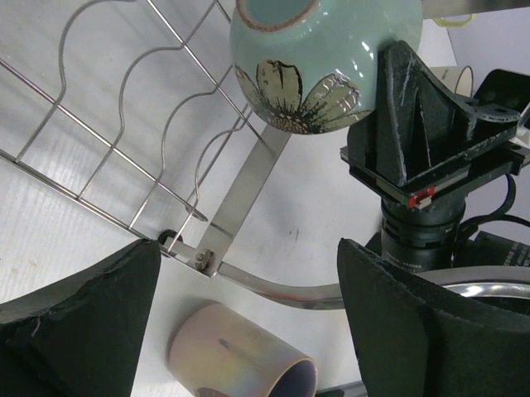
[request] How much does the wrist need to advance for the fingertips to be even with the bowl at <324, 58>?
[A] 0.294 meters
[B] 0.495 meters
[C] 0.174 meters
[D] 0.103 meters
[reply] [D] 0.103 meters
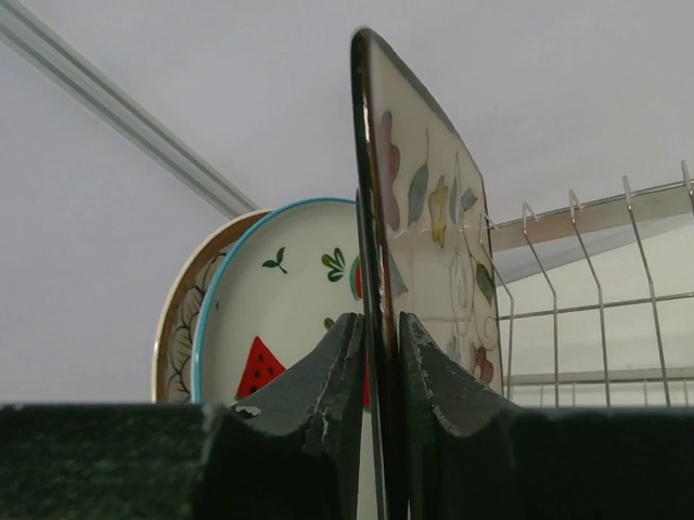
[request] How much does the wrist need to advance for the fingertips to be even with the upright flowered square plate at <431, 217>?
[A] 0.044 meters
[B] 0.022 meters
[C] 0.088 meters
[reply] [A] 0.044 meters
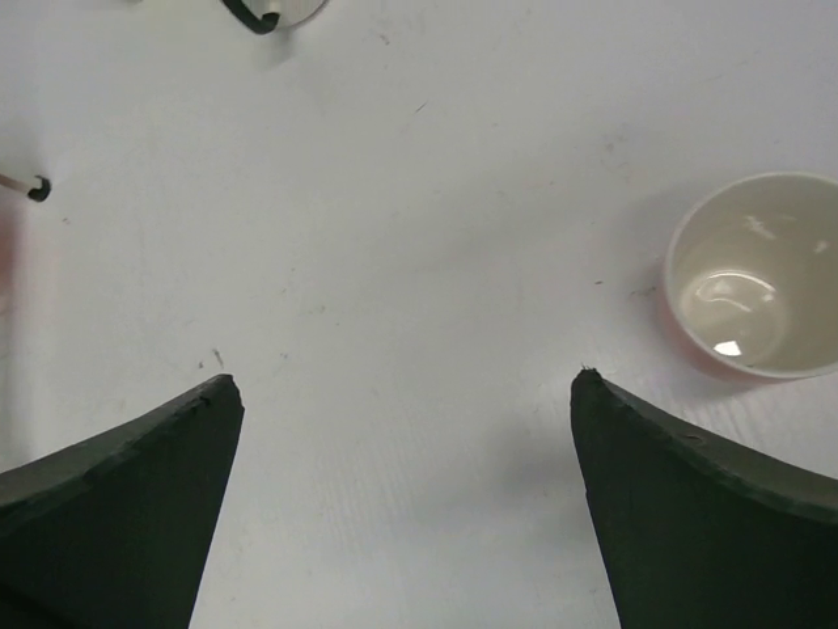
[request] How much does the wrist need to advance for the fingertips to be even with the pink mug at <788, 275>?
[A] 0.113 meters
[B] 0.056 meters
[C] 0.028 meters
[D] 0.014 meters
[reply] [A] 0.113 meters
